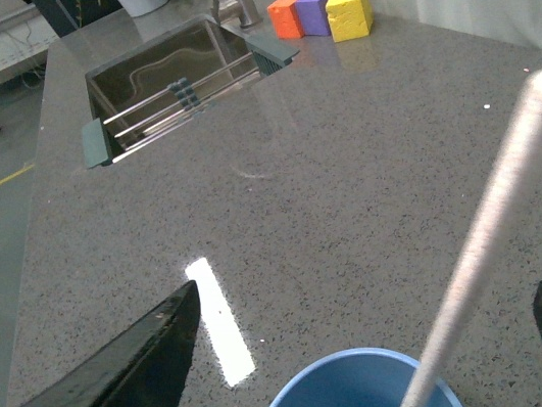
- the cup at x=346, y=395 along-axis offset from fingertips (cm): 4
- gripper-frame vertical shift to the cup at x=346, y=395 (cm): down 11
